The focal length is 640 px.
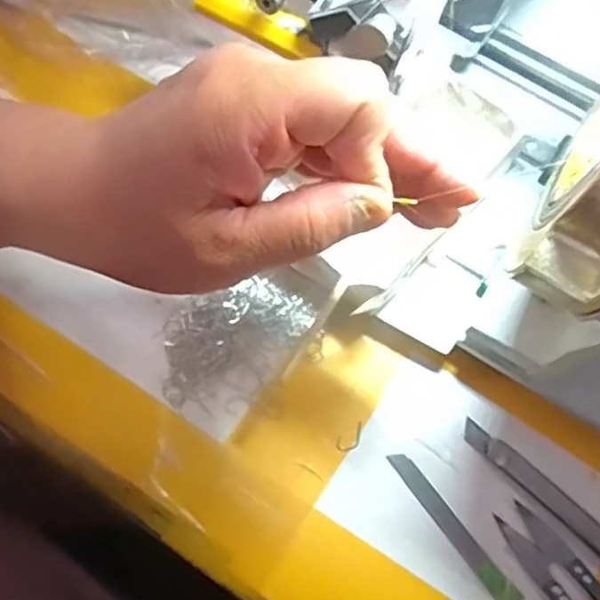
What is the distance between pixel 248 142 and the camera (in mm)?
159

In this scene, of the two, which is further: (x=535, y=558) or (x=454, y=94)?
(x=454, y=94)

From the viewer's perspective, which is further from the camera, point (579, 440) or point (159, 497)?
point (579, 440)

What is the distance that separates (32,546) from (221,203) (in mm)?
177

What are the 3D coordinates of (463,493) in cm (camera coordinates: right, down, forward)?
(7.5, 8.9, 29.7)

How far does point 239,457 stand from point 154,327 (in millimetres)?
76

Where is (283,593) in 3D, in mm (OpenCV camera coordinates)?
(-7, 128, 274)

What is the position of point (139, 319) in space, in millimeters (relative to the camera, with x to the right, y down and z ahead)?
(-79, 10, 312)

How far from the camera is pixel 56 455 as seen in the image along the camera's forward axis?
0.290m

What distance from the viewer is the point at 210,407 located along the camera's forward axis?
0.300 metres

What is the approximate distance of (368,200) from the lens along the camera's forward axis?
0.591 ft

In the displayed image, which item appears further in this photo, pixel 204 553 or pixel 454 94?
pixel 454 94

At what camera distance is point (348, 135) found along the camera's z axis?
0.553 feet

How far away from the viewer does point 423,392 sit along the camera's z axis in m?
0.311

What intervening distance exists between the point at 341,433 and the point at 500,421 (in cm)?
7.7

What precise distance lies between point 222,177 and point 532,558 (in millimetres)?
231

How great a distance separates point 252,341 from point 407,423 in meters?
0.083

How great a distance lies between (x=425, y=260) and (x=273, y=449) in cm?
11.3

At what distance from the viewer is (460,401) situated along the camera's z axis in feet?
1.021

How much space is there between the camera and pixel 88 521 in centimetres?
41.4

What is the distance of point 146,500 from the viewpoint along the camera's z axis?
28.1cm
